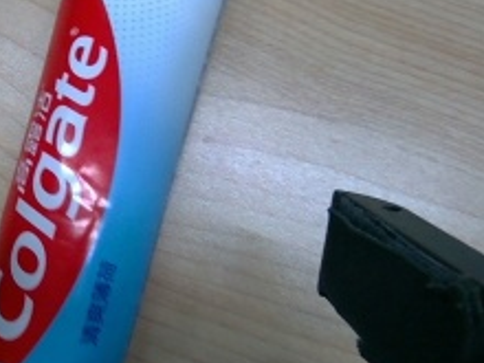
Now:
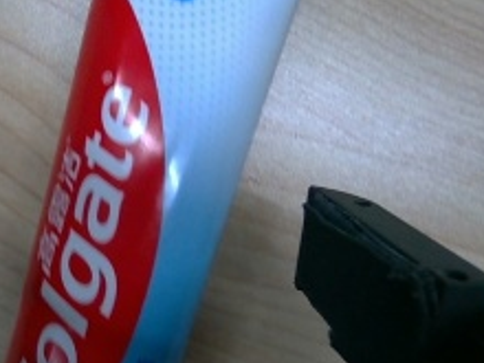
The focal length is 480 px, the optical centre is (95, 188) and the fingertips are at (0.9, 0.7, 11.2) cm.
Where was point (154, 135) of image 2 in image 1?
[112, 69]
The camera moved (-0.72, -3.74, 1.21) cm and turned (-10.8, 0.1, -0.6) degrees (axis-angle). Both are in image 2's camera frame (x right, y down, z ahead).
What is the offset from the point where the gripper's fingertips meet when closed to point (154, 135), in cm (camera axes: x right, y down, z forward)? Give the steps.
Match in image 1: (112, 69)
Lens distortion: small
With the camera's turn undone = (112, 69) rotated by (10.8, -0.1, 0.6) degrees = (114, -33)
Parallax in y = -33 − 135 = -168 px
Pixels from centre = -33 − 188 = -221 px
Depth = (focal length × move down − pixels from centre × move ahead) ÷ parallax = (480 × (-3.74) − (-221) × 1.21) ÷ (-168) = (-1795.2 − (-267.41)) ÷ (-168) = -1527.79 ÷ (-168) = 9.1 cm
Right of the camera = (x − centre x) × depth ÷ focal length = (154 − 95) × 9.1 ÷ 480 = 1.1 cm
Down from the camera = (y − centre y) × depth ÷ focal length = (135 − 188) × 9.1 ÷ 480 = -1.0 cm
From the fingertips = (right, down, depth) − fingertips = (1.1, -1.0, 9.1) − (0.9, 0.7, 11.2) = (0.2, -1.7, -2.1) cm
Between the fingers? no
